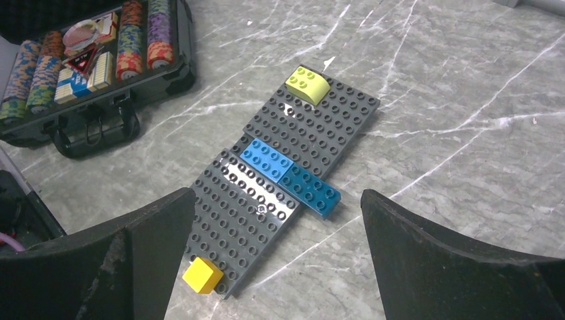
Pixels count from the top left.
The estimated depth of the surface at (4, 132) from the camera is forty-four centimetres.
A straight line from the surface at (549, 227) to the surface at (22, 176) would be seventy-one centimetres long.
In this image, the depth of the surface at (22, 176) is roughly forty-seven centimetres.
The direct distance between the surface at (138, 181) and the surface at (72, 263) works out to thirty-eight centimetres.
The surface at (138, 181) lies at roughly forty-one centimetres from the camera.
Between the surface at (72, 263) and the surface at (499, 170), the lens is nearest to the surface at (72, 263).
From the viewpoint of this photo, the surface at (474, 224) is twenty-nine centimetres away.
